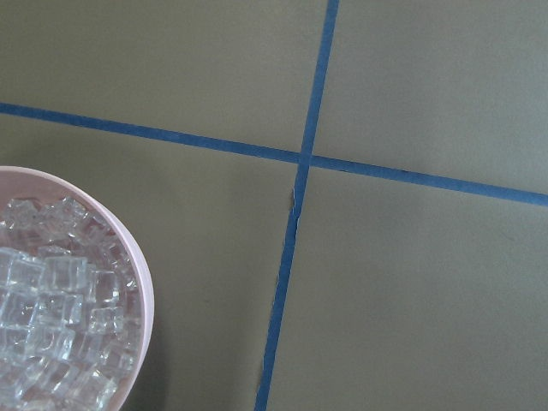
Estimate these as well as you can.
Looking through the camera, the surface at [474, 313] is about 13.4 in away.
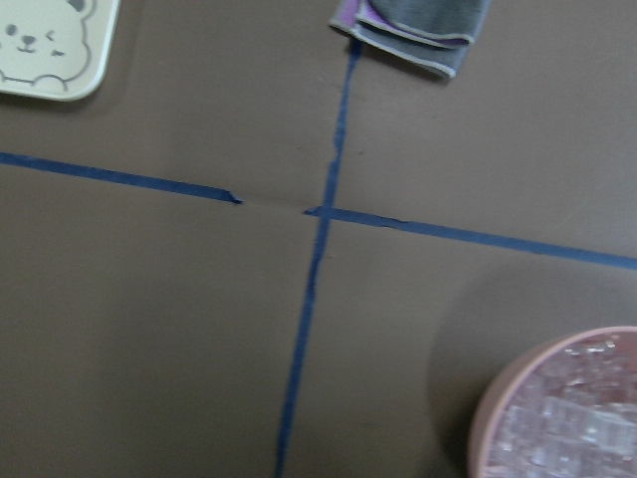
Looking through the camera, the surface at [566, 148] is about 16.4 in away.
